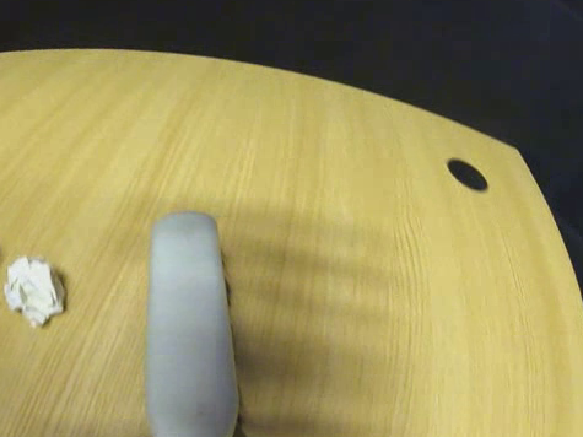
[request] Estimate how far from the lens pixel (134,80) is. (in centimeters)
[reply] ~36.3 centimeters
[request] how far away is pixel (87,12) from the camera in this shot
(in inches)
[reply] ~14.2 inches
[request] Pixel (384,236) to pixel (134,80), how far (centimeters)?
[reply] ~29.3 centimeters
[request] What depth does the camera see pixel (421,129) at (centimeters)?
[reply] ~43.6 centimeters
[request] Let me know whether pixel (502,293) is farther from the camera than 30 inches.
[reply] No
